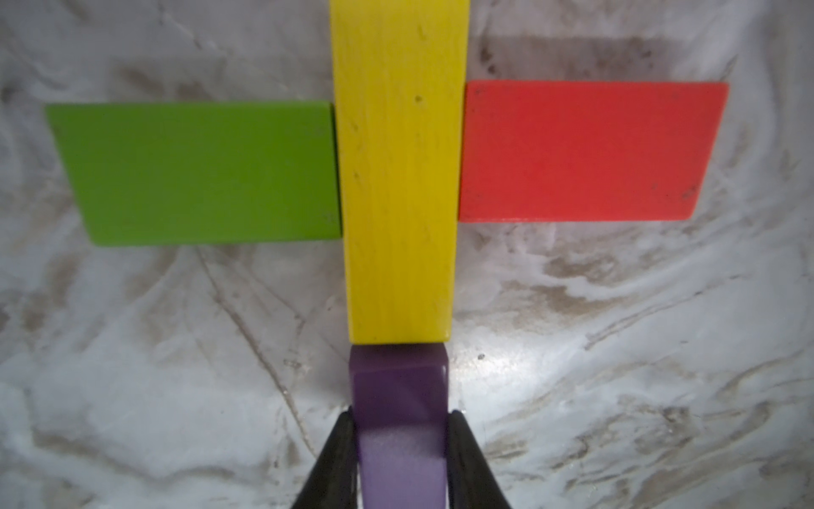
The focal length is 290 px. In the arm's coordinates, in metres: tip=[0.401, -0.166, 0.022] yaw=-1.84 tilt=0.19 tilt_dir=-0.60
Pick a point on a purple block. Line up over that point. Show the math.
Purple block: at (399, 440)
Spot straight below the gripper: (401, 425)
Gap right in the picture ≈ -0.001 m
Gap up in the picture ≈ 0.001 m
Picture right, in the arm's axes = (cos(yaw), sin(yaw)) = (cos(-1.84), sin(-1.84)) = (-0.266, -0.964)
Picture up, in the arm's axes = (-sin(yaw), cos(yaw)) = (0.964, -0.266)
Move = gap right * picture right + gap up * picture up = -0.001 * (-0.266, -0.964) + 0.001 * (0.964, -0.266) = (0.001, 0.001) m
Goal = tip + move = (0.401, -0.166) + (0.001, 0.001) = (0.402, -0.165) m
Distance to move = sqrt(0.001^2 + 0.001^2) = 0.001 m
Lined up to begin with (within 0.02 m)? 0.001 < 0.02, so yes
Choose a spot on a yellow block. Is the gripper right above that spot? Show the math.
Yellow block: at (399, 176)
Spot straight below the gripper: (401, 425)
Gap right in the picture ≈ -0.001 m
Gap up in the picture ≈ 0.075 m
Picture right, in the arm's axes = (cos(yaw), sin(yaw)) = (cos(-1.84), sin(-1.84)) = (-0.266, -0.964)
Picture up, in the arm's axes = (-sin(yaw), cos(yaw)) = (0.964, -0.266)
Move = gap right * picture right + gap up * picture up = -0.001 * (-0.266, -0.964) + 0.075 * (0.964, -0.266) = (0.073, -0.019) m
Goal = tip + move = (0.401, -0.166) + (0.073, -0.019) = (0.474, -0.185) m
Distance to move = sqrt(0.073^2 + (-0.019)^2) = 0.075 m
Lined up (within 0.02 m)? 0.075 >= 0.02, so no
